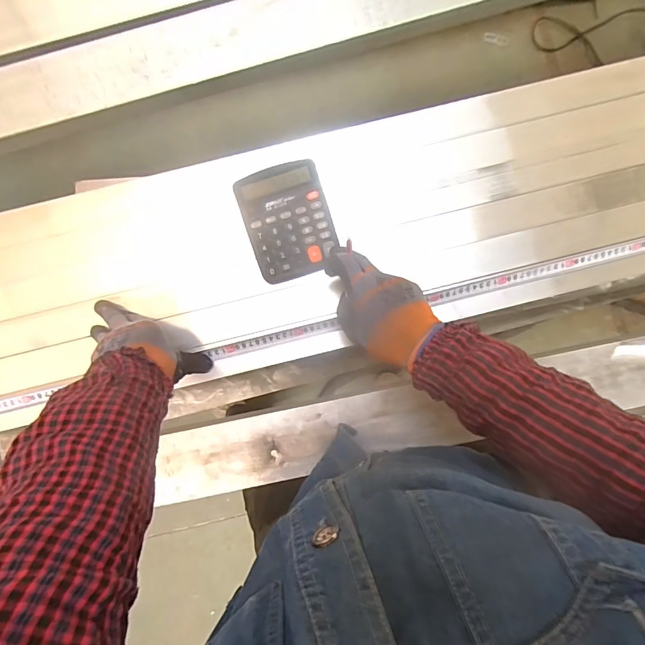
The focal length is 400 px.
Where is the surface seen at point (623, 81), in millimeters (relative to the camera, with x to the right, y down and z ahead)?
(427, -342, 571)

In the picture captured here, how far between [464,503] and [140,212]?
69.5cm

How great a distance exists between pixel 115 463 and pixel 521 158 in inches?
25.36

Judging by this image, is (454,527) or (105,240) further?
(105,240)

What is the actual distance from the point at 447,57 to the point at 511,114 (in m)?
1.013

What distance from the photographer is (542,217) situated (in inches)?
23.07

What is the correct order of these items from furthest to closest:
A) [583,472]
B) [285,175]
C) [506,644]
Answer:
[285,175], [583,472], [506,644]

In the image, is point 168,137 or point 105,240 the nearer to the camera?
point 105,240

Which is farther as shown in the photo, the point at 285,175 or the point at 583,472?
the point at 285,175

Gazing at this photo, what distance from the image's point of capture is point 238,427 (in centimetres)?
57.9

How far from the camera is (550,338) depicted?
141.7 centimetres

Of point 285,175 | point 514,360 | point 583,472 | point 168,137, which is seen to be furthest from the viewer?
point 168,137

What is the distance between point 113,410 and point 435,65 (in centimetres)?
153.0

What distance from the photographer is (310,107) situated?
1.407m

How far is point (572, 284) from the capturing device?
58.9 cm

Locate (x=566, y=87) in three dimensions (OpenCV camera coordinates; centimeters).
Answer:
(35.0, -33.7, 57.8)

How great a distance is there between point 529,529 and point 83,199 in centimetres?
73.9

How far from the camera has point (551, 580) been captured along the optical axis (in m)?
0.193

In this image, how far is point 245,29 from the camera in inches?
22.53

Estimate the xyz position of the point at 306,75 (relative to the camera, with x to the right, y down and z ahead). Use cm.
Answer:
(-5.3, -82.2, 134.0)

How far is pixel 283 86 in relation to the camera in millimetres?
1348

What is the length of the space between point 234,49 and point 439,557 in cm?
65.3

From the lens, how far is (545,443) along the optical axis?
0.363 metres
